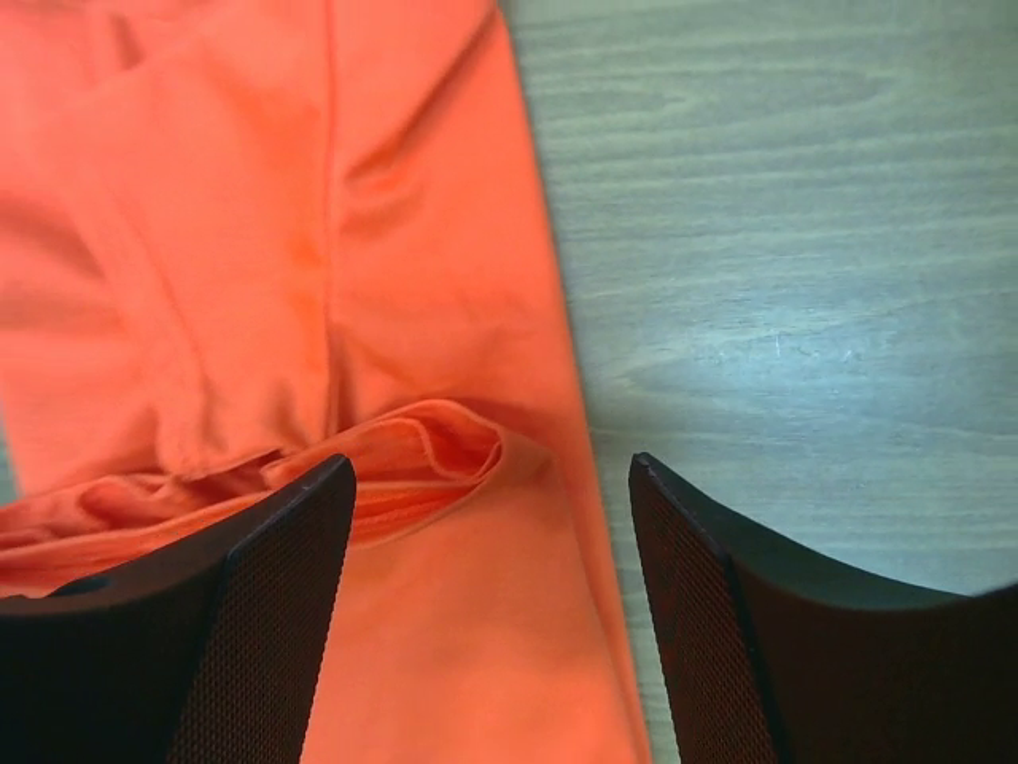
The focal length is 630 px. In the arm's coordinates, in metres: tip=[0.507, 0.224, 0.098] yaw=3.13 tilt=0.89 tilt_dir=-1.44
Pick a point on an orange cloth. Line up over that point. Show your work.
Orange cloth: at (277, 261)
Spot straight below the gripper: (525, 445)
Offset right in the picture ≈ -0.096 m
Offset up in the picture ≈ 0.068 m
Picture right, in the arm's axes = (cos(yaw), sin(yaw)) = (cos(3.13), sin(3.13)) = (-1.000, 0.012)
Picture up, in the arm's axes = (-sin(yaw), cos(yaw)) = (-0.012, -1.000)
Move = offset right × picture right + offset up × picture up = -0.096 × (-1.000, 0.012) + 0.068 × (-0.012, -1.000) = (0.095, -0.069) m
Goal = tip + move = (0.507, 0.224) + (0.095, -0.069) = (0.602, 0.155) m
Distance to move = √(0.095² + (-0.069)²) = 0.117 m
Lined up already (within 0.02 m)? 0.117 ≥ 0.02, so no
